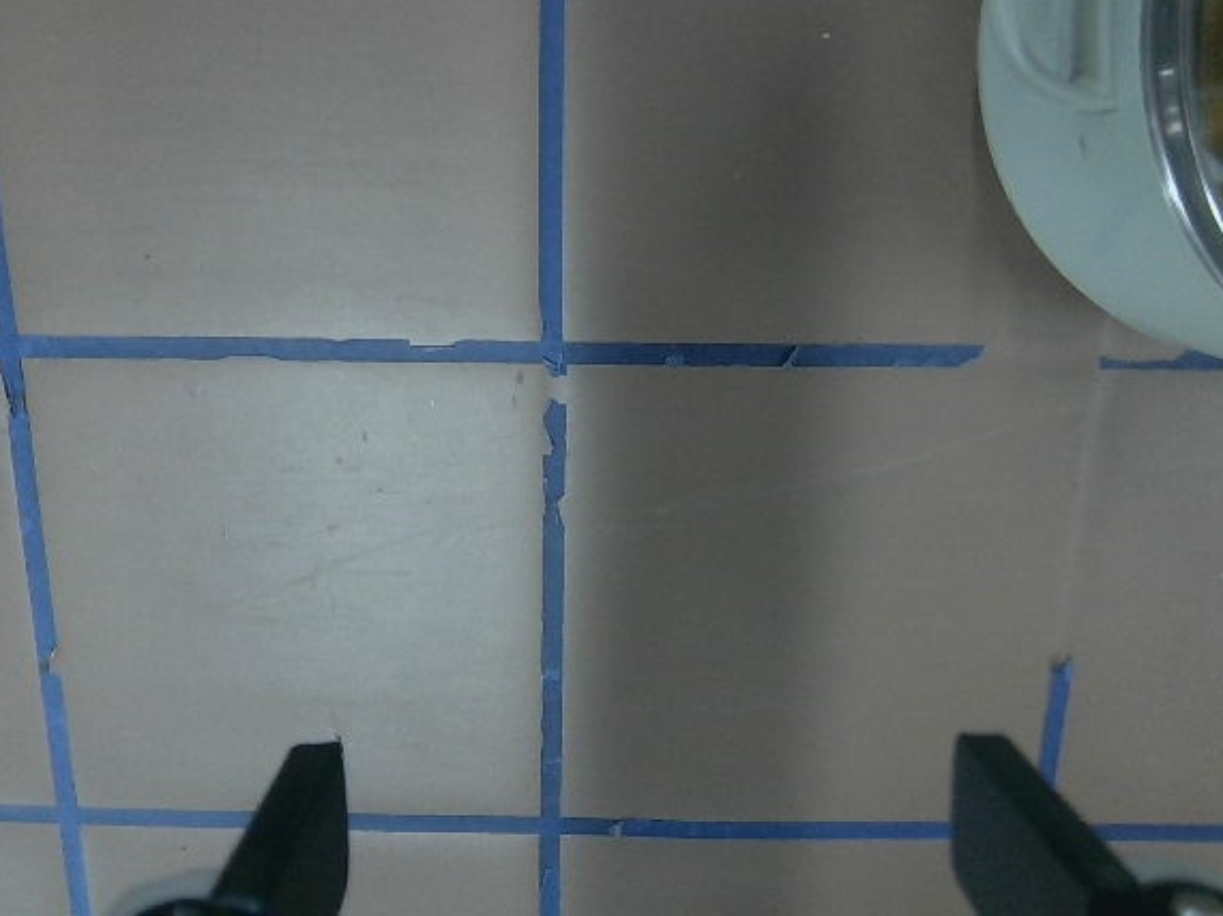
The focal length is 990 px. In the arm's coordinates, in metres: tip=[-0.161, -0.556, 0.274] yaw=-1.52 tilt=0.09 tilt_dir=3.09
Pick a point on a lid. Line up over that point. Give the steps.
Lid: at (1194, 3)
Going straight down, the gripper lands at: (601, 404)
Offset right in the image ≈ 0.162 m
Offset up in the image ≈ 0.138 m
Image right, in the arm's axes = (cos(yaw), sin(yaw)) = (cos(-1.52), sin(-1.52)) = (0.051, -0.999)
Image up, in the arm's axes = (-sin(yaw), cos(yaw)) = (0.999, 0.051)
Move = offset right × image right + offset up × image up = 0.162 × (0.051, -0.999) + 0.138 × (0.999, 0.051) = (0.146, -0.155) m
New position = tip + move = (-0.161, -0.556) + (0.146, -0.155) = (-0.015, -0.711) m
Length of the move = √(0.146² + (-0.155)²) = 0.213 m
Already lined up (within 0.02 m)? 0.213 ≥ 0.02, so no
